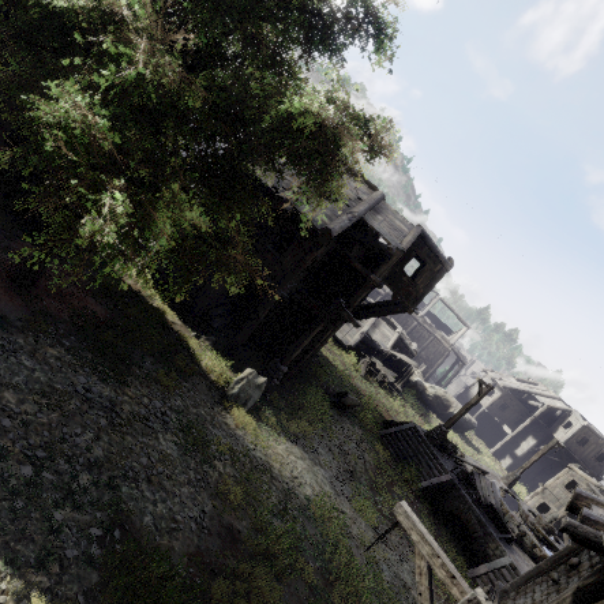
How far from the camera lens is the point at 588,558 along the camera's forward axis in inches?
336

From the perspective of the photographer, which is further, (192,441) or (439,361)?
(439,361)

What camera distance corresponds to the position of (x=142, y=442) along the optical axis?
1023 cm

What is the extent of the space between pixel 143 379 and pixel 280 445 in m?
5.81

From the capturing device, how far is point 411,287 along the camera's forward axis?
21.4 m

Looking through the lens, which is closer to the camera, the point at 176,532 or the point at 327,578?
the point at 176,532

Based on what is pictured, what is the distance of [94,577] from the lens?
6.81 metres

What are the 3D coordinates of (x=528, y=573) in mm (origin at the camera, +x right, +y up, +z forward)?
(4760, -5721, 9562)

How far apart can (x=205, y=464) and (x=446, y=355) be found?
42.8m

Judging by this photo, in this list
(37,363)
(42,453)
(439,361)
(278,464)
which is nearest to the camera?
(42,453)

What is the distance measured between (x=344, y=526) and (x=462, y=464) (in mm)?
15268

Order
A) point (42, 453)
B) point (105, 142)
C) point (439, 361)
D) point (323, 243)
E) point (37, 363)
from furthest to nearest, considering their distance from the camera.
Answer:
point (439, 361) → point (323, 243) → point (37, 363) → point (42, 453) → point (105, 142)

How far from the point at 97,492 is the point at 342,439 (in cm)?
1445

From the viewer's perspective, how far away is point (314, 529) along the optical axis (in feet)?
42.0

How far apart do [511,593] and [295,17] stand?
12208 millimetres

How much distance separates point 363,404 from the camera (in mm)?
27620

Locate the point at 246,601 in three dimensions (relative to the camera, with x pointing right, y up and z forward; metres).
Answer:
(-1.13, -5.99, 8.83)

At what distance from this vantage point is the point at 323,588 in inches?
435

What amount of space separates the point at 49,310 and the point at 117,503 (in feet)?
20.0

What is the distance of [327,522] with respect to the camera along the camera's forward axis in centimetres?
1328

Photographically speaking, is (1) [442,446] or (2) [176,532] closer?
(2) [176,532]

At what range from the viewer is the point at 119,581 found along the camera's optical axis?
686 centimetres

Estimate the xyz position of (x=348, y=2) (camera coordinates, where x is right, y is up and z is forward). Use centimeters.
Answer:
(77, 508, 730)
